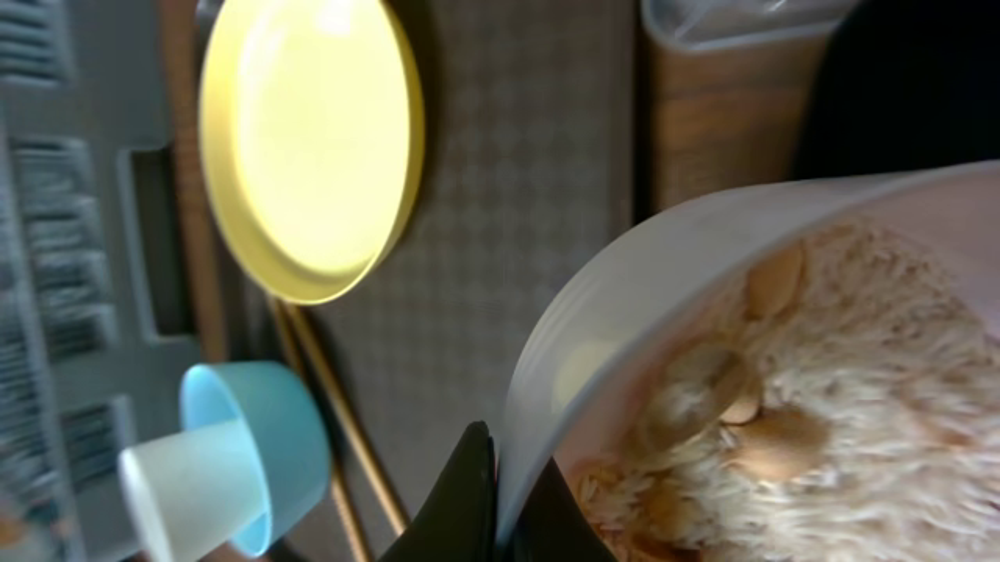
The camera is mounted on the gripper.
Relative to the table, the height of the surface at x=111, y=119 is 0.039 metres.
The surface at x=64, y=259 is 0.076 metres above the table.
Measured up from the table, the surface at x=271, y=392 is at 0.031 metres.
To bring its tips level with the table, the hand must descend 0.116 metres.
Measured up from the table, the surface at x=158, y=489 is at 0.089 metres.
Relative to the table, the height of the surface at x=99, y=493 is 0.077 metres.
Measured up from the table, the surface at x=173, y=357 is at 0.018 metres.
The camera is 0.188 metres above the table.
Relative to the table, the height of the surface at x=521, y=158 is 0.000 metres.
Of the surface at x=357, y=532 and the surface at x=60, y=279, the surface at x=60, y=279 is higher.
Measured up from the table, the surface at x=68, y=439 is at 0.089 metres.
